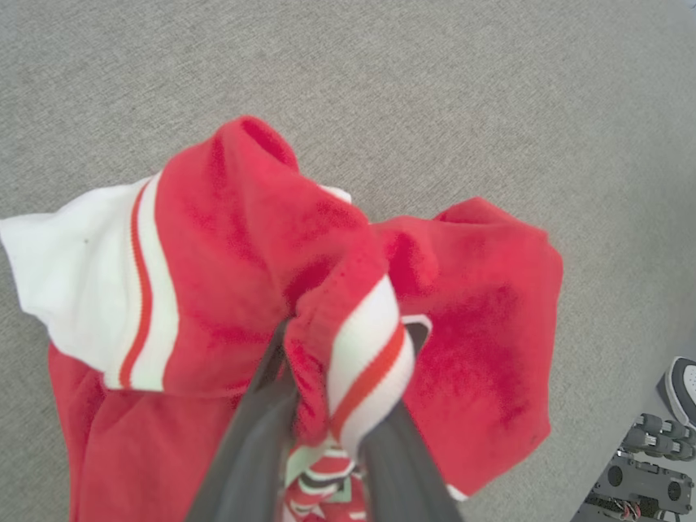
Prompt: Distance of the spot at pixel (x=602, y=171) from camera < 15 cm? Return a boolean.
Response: false

